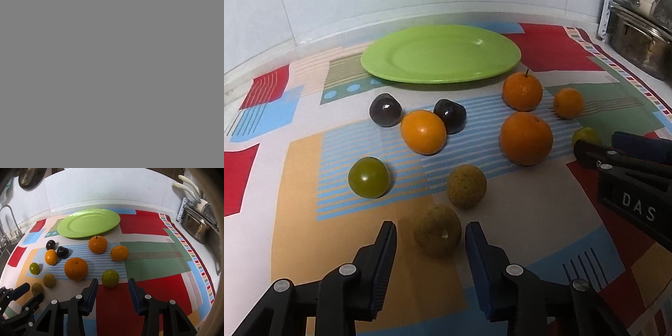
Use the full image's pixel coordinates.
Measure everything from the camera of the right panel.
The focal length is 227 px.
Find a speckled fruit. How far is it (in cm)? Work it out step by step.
Position in the image: (438, 231)
Opposite edges: (419, 246), (458, 218)
Apparent size = √((458 − 419)² + (246 − 218)²) = 48 px
Actual size ≈ 2.6 cm
Distance = focal length × actual size / apparent size = 227 × 2.6 / 48 = 12.3 cm
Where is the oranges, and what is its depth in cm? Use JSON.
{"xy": [525, 139], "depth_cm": 14.3}
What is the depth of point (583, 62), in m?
0.293
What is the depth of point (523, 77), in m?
0.186
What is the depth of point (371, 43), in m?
0.329
